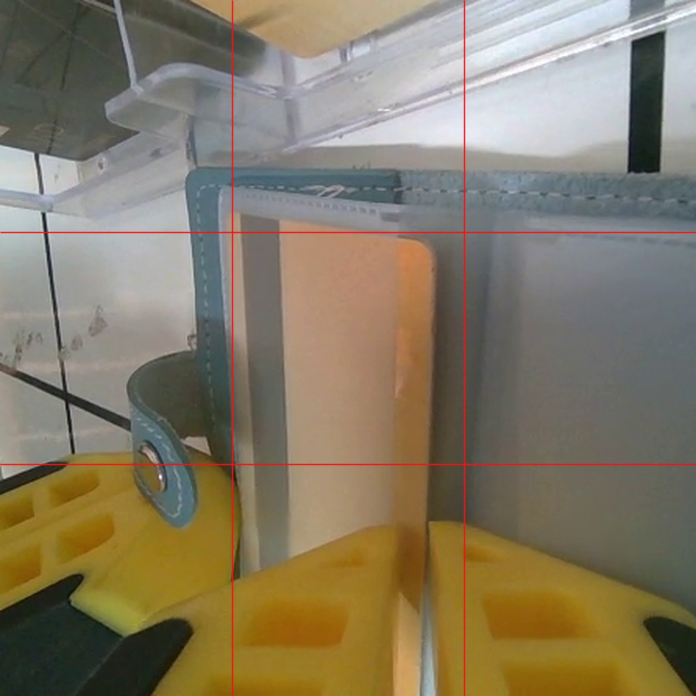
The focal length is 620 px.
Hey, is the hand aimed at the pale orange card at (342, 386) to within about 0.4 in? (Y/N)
N

